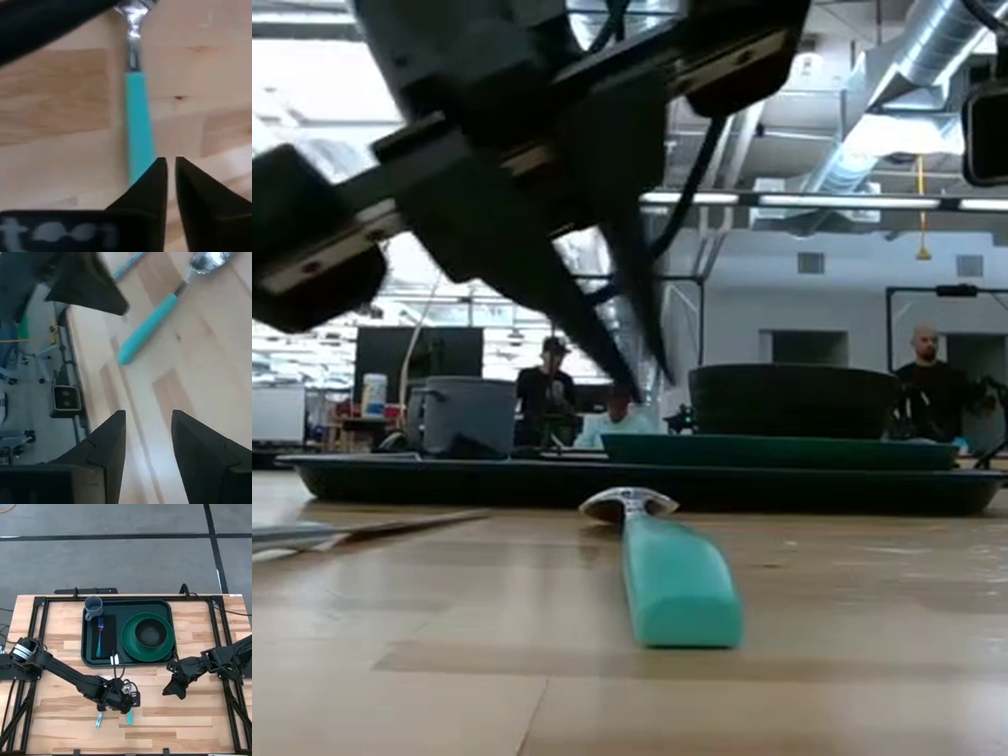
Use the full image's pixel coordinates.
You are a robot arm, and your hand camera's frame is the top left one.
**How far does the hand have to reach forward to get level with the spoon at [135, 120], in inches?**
The spoon at [135, 120]: 1.6 in.

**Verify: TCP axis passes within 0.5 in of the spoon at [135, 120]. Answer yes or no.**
no

